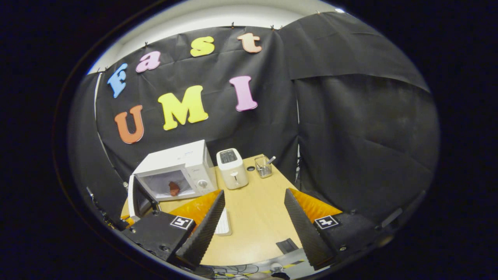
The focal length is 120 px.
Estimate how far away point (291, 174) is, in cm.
129.5
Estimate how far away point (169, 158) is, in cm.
52.9
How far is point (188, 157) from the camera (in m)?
0.515
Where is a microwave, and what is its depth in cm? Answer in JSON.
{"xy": [183, 163], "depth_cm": 46.6}
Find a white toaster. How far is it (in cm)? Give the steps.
Location: (232, 167)
Edges: (220, 172), (243, 165)
Size in pixels = sqrt((243 - 220)^2 + (172 - 165)^2) = 24 px
Real size: about 12.0 cm
Distance from the camera = focal length * real size / size in pixels = 120 * 12.0 / 24 = 60.0 cm
